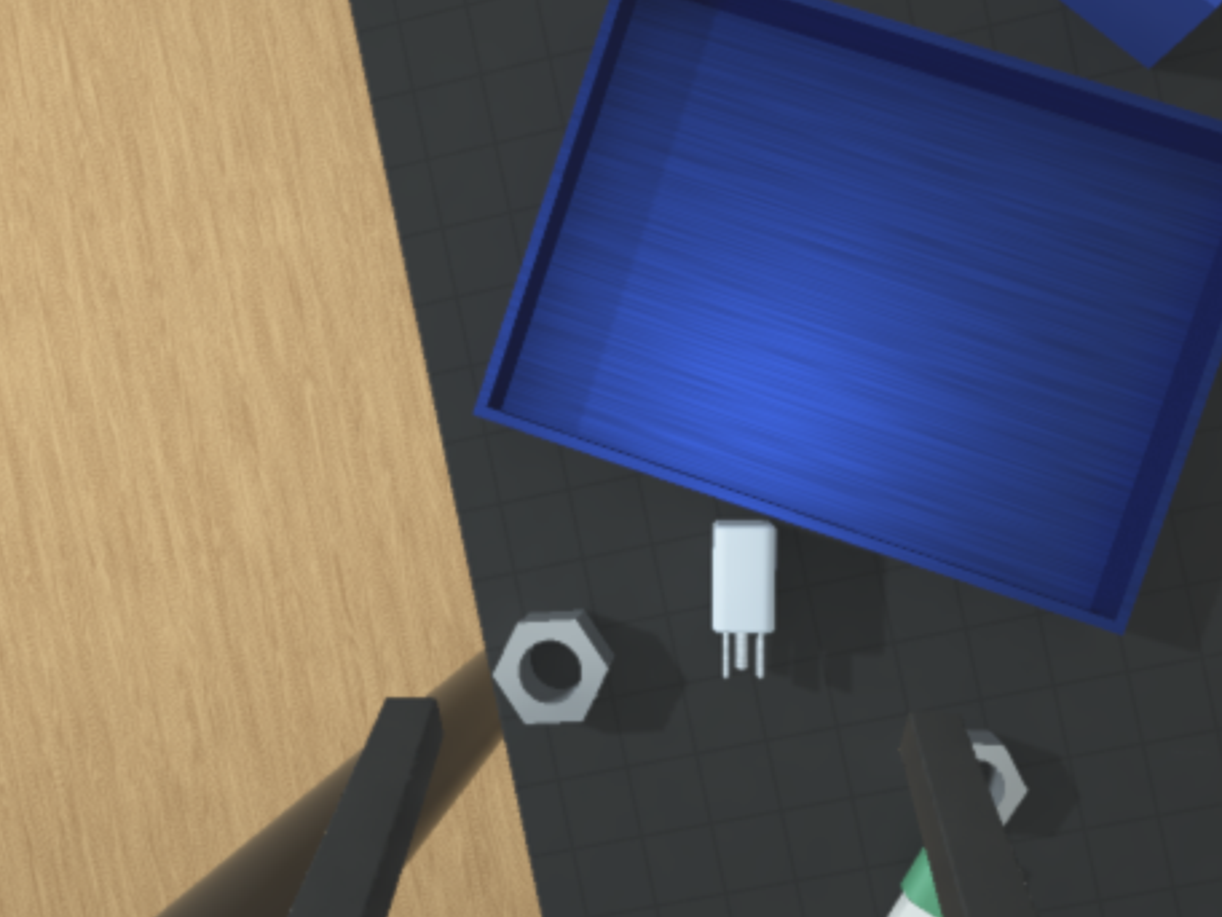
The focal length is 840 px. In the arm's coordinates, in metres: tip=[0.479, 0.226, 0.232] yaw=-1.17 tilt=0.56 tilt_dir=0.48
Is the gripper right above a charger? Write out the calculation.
Charger: pixel (743, 583)
Going straight down, the gripper lands at: (700, 570)
Error right in the picture ≈ 0.017 m
Error up in the picture ≈ 0.001 m
Picture right, in the arm's axes = (cos(yaw), sin(yaw)) = (cos(-1.17), sin(-1.17)) = (0.390, -0.921)
Picture up, in the arm's axes = (-sin(yaw), cos(yaw)) = (0.921, 0.390)
Move = error right * picture right + error up * picture up = 0.017 * (0.390, -0.921) + 0.001 * (0.921, 0.390) = (0.008, -0.015) m
New position = tip + move = (0.479, 0.226) + (0.008, -0.015) = (0.487, 0.211) m
Length of the move = sqrt(0.008^2 + (-0.015)^2) = 0.017 m
Lined up (within 0.02 m)? 0.017 < 0.02, so yes
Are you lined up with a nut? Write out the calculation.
Nut: pixel (537, 693)
Going straight down, the gripper lands at: (700, 570)
Error right in the picture ≈ -0.062 m
Error up in the picture ≈ -0.048 m
Picture right, in the arm's axes = (cos(yaw), sin(yaw)) = (cos(-1.17), sin(-1.17)) = (0.390, -0.921)
Picture up, in the arm's axes = (-sin(yaw), cos(yaw)) = (0.921, 0.390)
Move = error right * picture right + error up * picture up = -0.062 * (0.390, -0.921) + (-0.048) * (0.921, 0.390) = (-0.068, 0.038) m
New position = tip + move = (0.479, 0.226) + (-0.068, 0.038) = (0.411, 0.264) m
Length of the move = sqrt((-0.068)^2 + 0.038^2) = 0.078 m
Lined up (within 0.02 m)? 0.078 >= 0.02, so no
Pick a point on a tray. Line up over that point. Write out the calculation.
Tray: pixel (885, 285)
Going straight down, the gripper lands at: (700, 570)
Error right in the picture ≈ 0.070 m
Error up in the picture ≈ 0.115 m
Picture right, in the arm's axes = (cos(yaw), sin(yaw)) = (cos(-1.17), sin(-1.17)) = (0.390, -0.921)
Picture up, in the arm's axes = (-sin(yaw), cos(yaw)) = (0.921, 0.390)
Move = error right * picture right + error up * picture up = 0.070 * (0.390, -0.921) + 0.115 * (0.921, 0.390) = (0.133, -0.020) m
New position = tip + move = (0.479, 0.226) + (0.133, -0.020) = (0.612, 0.206) m
Length of the move = sqrt(0.133^2 + (-0.020)^2) = 0.134 m
Lined up before the move (within 0.02 m)? 0.134 >= 0.02, so no
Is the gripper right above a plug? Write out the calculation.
Plug: pixel (917, 907)
Going straight down, the gripper lands at: (700, 570)
Error right in the picture ≈ 0.086 m
Error up in the picture ≈ -0.122 m
Picture right, in the arm's axes = (cos(yaw), sin(yaw)) = (cos(-1.17), sin(-1.17)) = (0.390, -0.921)
Picture up, in the arm's axes = (-sin(yaw), cos(yaw)) = (0.921, 0.390)
Move = error right * picture right + error up * picture up = 0.086 * (0.390, -0.921) + (-0.122) * (0.921, 0.390) = (-0.079, -0.127) m
New position = tip + move = (0.479, 0.226) + (-0.079, -0.127) = (0.400, 0.099) m
Length of the move = sqrt((-0.079)^2 + (-0.127)^2) = 0.150 m
Lined up (within 0.02 m)? 0.150 >= 0.02, so no
